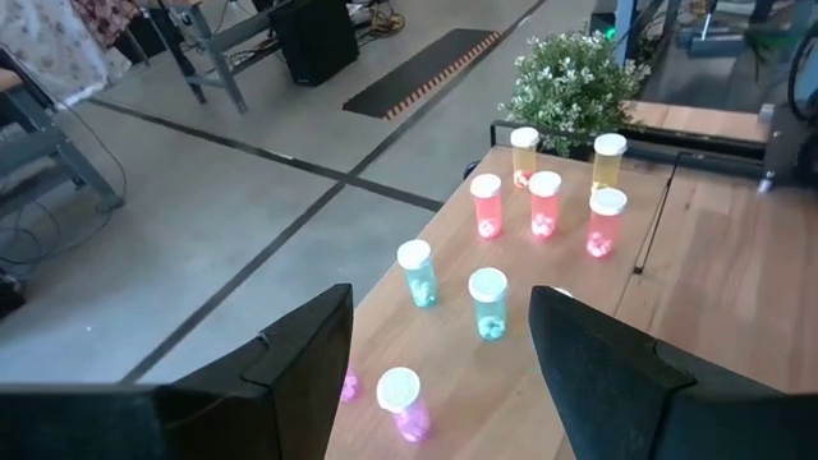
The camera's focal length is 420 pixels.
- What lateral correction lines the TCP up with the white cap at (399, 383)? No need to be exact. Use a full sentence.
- Relative to the jaws, the side-to-side position of the white cap at (399, 383) is 2 cm to the left.
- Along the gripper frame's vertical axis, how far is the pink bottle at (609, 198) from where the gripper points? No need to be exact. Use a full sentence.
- The TCP, moving up or down in the gripper's frame to center on the pink bottle at (609, 198), needs to go 3 cm down.
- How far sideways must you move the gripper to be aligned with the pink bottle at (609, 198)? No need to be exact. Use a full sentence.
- The side offset from the fingertips to the pink bottle at (609, 198) works out to 15 cm to the right.
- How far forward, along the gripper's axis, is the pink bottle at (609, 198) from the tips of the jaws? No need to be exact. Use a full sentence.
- Counting only the direction the gripper points, the pink bottle at (609, 198) is ahead of the jaw tips by 23 cm.
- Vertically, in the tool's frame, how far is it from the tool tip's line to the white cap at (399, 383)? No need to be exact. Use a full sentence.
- In the eye-in-hand camera, the up/down gap between the gripper's aim and the white cap at (399, 383) is 12 cm down.
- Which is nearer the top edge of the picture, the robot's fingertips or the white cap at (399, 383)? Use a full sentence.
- The robot's fingertips are nearer the top of the picture than the white cap at (399, 383).
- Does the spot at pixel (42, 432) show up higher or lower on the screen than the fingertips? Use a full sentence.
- The spot at pixel (42, 432) is lower in the frame.
